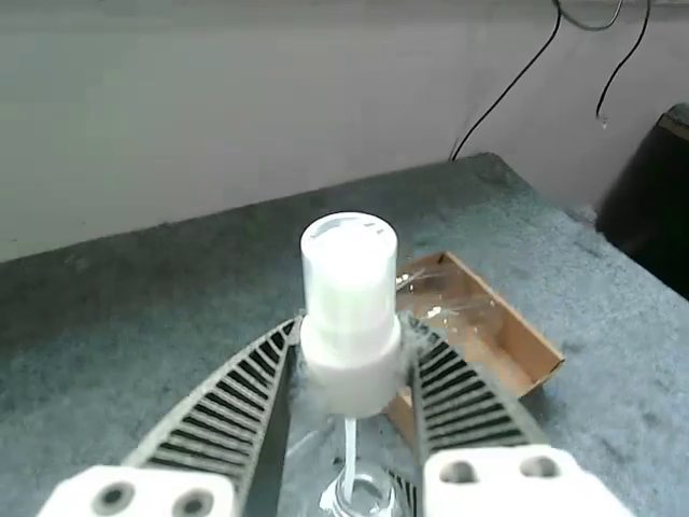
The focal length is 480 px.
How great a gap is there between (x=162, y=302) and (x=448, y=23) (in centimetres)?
42.0

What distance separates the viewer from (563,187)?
100.0 cm

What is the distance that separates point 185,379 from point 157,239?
17.1cm

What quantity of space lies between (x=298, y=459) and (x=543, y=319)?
29.3cm

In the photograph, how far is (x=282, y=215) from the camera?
0.56 m

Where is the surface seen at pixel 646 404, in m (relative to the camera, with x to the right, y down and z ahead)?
(0.277, 0.134, 0.447)

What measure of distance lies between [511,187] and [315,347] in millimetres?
631

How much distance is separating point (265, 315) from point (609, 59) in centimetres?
69.3

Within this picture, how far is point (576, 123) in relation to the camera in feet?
2.78

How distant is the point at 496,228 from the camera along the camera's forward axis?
0.61 m

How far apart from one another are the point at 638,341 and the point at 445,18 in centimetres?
39.9

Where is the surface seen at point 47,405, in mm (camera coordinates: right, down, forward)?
(-218, 108, 357)

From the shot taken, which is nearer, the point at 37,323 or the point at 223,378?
the point at 223,378

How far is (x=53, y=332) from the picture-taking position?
1.322ft

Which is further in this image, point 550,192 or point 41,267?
point 550,192

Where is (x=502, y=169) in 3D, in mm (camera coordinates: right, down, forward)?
(232, -131, 718)

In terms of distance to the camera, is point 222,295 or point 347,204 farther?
point 347,204

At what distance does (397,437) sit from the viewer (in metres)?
0.38

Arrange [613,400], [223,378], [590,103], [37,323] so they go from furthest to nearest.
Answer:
[590,103]
[613,400]
[37,323]
[223,378]

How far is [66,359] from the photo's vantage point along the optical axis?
38.7 cm

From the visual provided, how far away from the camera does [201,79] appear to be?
1.409ft

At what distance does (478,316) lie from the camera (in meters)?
0.46

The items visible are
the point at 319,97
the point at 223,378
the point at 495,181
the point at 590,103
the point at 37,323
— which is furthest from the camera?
the point at 590,103
